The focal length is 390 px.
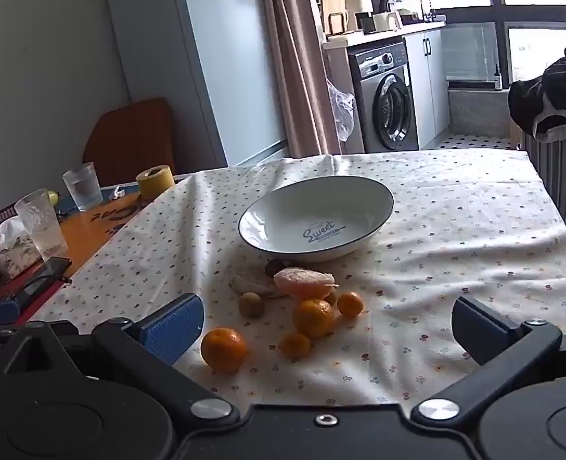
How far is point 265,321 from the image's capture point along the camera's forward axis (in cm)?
39.9

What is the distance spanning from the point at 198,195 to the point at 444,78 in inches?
100.68

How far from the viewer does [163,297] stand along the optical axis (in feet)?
1.562

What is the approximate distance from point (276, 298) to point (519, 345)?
361 millimetres

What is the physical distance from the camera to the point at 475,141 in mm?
2548

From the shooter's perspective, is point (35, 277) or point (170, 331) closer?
point (170, 331)

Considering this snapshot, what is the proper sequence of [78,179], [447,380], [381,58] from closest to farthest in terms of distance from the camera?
[447,380] → [78,179] → [381,58]

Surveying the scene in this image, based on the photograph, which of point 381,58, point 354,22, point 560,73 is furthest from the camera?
point 354,22

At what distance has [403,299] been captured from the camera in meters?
0.372

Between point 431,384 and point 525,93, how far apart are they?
4.060 ft

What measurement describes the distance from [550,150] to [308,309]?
1.239 meters

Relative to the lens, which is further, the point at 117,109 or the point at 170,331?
the point at 117,109

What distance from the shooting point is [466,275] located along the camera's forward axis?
376 millimetres

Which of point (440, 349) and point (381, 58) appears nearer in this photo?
point (440, 349)

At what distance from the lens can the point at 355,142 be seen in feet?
6.171

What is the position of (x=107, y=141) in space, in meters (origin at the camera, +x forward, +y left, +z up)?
(1.416, 0.712, 0.339)

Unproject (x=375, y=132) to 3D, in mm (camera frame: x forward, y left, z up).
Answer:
(1980, -491, 516)

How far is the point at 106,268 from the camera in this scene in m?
0.575

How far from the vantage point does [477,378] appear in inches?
2.49

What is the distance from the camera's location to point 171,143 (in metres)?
1.326

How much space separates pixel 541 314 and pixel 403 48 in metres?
2.208

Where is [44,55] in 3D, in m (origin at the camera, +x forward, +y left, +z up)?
(1.209, 0.969, 0.657)

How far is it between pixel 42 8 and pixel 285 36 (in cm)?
101.7
